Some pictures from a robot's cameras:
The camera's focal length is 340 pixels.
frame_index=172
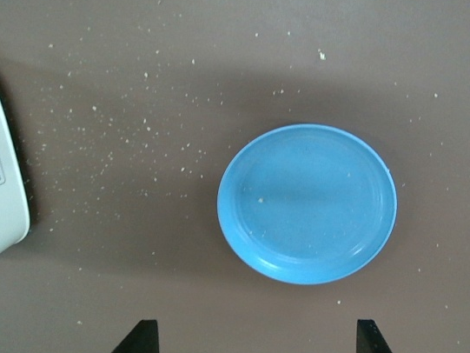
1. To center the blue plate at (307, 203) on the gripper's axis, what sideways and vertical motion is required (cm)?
4.2 centimeters to the right, then 3.7 centimeters up.
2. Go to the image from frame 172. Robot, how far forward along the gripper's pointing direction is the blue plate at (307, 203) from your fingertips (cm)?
23.0 centimeters.
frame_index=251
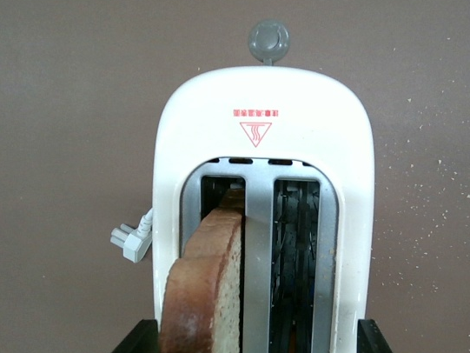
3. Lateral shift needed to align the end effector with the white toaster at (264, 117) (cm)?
0.2 centimeters to the right.
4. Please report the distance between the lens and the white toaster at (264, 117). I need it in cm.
17.7 centimeters.
